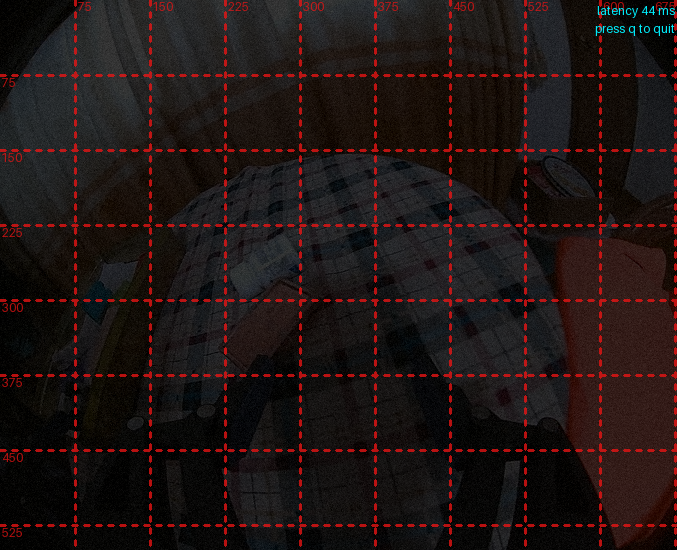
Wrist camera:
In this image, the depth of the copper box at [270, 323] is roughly 17.3 centimeters.
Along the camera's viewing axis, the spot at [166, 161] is 47.6 centimeters out.
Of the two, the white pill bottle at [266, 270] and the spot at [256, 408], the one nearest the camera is the spot at [256, 408].
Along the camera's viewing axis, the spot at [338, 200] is 27.3 centimeters out.
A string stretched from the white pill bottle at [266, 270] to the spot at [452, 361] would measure 14.4 centimeters.
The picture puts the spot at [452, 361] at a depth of 13.5 centimeters.
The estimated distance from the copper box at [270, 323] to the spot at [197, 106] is 55.1 centimeters.
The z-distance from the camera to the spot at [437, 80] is 47.2 centimeters.
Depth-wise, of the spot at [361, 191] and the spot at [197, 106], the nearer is the spot at [361, 191].
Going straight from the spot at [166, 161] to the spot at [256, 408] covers 66.6 centimeters.
